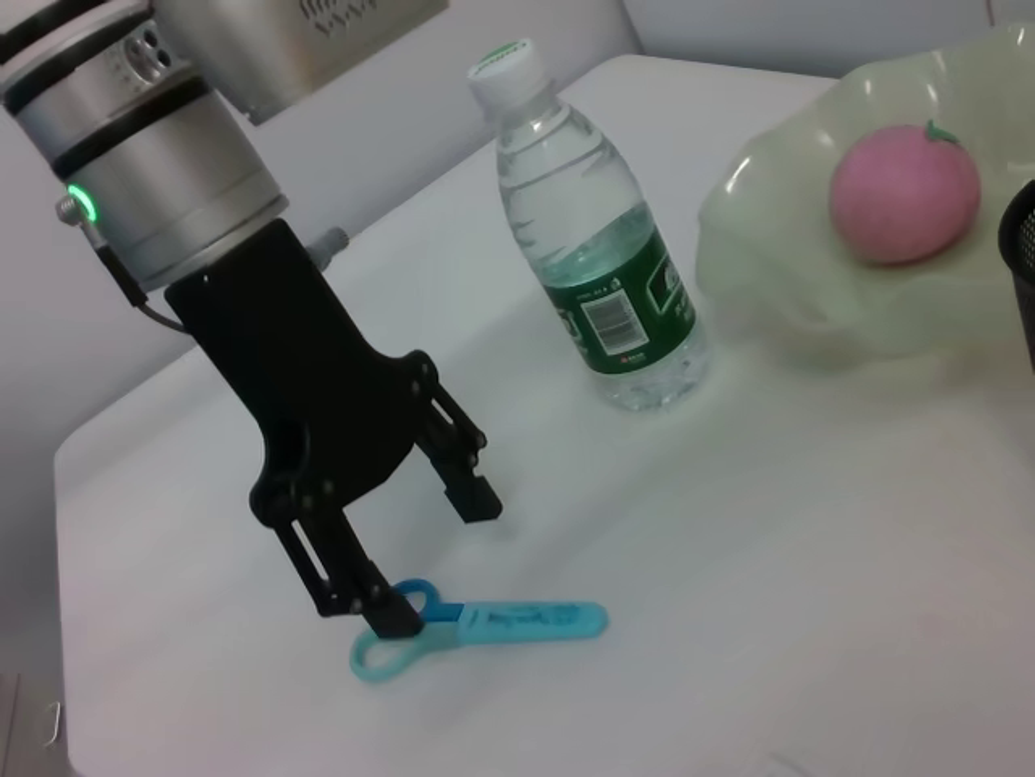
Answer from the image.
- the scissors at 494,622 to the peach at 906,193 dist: 258 mm
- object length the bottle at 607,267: 179 mm
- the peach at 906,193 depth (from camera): 434 mm
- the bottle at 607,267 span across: 58 mm
